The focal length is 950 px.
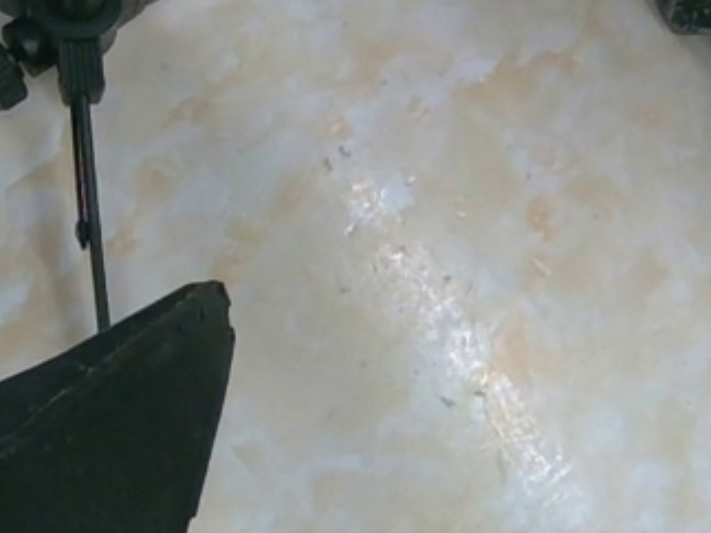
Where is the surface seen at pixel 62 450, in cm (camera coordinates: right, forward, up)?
(-2.9, 10.1, -1.8)

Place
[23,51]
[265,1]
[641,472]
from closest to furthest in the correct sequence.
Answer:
[23,51] → [265,1] → [641,472]

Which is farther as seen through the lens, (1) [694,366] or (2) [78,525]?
(1) [694,366]

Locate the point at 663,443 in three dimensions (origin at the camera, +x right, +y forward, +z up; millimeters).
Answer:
(111, 336, -64)

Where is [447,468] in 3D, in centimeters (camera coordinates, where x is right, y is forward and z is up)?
(3.1, 31.2, -6.5)

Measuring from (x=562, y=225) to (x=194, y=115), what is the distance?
0.431 ft

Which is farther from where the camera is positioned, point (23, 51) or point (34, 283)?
point (34, 283)

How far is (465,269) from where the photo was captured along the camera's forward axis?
0.32 meters

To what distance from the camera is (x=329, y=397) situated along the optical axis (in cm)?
30.3

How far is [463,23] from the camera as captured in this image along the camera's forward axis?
1.085 feet

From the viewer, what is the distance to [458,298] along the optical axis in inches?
12.56

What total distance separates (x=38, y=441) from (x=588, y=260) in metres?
0.27

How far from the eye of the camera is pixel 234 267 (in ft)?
0.98

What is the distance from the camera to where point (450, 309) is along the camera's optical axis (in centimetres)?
31.8

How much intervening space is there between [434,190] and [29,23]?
0.442 feet

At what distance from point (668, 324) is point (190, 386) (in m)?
0.25

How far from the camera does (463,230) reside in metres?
0.32

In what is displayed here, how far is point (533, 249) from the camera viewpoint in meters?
0.33

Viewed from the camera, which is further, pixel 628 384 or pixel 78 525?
pixel 628 384

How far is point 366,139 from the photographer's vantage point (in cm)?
31.6

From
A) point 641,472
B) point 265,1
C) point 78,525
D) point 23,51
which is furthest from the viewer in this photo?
point 641,472

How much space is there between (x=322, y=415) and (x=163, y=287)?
62mm
